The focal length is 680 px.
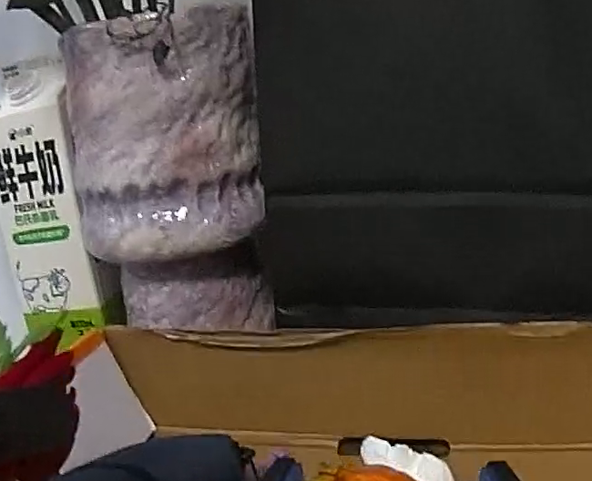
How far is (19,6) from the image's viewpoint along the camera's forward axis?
0.39 meters

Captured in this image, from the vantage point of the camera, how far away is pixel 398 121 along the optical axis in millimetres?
339

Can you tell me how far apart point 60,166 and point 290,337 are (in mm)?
222

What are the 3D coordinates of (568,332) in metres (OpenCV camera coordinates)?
(0.126, 0.041, 0.293)

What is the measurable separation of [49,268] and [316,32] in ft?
0.87

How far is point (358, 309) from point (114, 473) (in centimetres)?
16.7

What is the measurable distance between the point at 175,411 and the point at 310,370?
9.0 centimetres

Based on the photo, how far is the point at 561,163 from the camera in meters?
0.31

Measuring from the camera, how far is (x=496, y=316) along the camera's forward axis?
34.0 centimetres

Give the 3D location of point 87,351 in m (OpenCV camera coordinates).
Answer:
(-0.115, 0.058, 0.356)

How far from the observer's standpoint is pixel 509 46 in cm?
30.8

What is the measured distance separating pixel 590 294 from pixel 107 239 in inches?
10.94

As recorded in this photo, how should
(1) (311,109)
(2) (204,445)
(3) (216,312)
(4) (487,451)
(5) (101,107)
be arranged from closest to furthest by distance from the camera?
(2) (204,445) → (4) (487,451) → (1) (311,109) → (5) (101,107) → (3) (216,312)

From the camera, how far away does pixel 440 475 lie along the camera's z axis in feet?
0.93

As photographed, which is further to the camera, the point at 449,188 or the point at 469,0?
the point at 449,188

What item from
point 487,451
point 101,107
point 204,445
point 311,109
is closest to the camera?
point 204,445

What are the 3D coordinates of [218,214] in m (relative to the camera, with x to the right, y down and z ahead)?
(-0.046, -0.016, 0.399)

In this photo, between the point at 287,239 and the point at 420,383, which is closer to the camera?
the point at 420,383

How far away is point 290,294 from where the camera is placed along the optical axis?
38.1 centimetres

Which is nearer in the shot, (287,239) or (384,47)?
(384,47)

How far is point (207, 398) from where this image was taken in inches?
14.42

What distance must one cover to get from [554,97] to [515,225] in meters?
0.07

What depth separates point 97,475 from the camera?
0.26 meters
